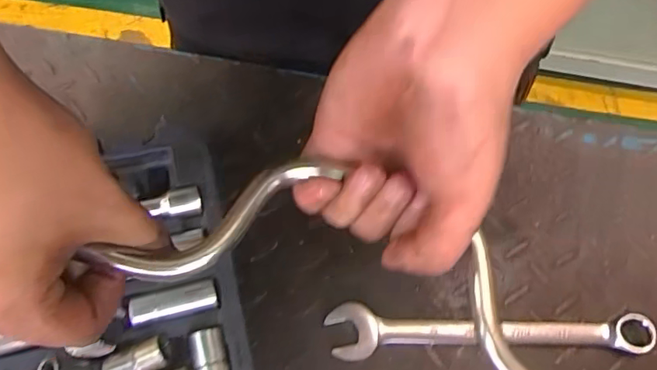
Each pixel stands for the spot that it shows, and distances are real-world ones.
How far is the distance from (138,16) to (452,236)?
1.29 meters

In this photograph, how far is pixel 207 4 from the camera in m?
0.45

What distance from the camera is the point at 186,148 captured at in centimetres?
41.1

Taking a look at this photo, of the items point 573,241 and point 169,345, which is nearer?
point 169,345

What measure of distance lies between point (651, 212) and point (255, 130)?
1.141 feet

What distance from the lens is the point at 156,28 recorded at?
1.32m

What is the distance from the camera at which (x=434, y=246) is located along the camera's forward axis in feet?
0.79

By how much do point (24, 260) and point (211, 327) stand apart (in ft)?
0.59

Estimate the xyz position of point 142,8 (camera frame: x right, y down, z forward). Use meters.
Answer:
(-0.482, -0.458, 1.377)

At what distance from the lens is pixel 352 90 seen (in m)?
0.24

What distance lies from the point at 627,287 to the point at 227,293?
31.7 cm

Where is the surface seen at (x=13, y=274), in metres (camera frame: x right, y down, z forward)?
(-0.115, 0.032, 0.190)

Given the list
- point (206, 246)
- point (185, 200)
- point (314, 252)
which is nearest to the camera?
point (206, 246)

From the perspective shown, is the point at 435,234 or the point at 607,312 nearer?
the point at 435,234

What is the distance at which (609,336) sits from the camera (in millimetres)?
405

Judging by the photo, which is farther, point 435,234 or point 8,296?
point 435,234

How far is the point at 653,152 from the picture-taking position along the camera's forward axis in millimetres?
484

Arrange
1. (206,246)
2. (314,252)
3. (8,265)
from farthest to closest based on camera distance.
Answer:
(314,252) → (206,246) → (8,265)

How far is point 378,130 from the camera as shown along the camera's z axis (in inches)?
10.32

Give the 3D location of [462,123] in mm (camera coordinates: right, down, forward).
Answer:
(54, -25, 216)

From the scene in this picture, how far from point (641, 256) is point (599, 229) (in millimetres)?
37

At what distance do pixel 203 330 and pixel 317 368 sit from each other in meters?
0.09

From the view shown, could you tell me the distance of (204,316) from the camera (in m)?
0.36
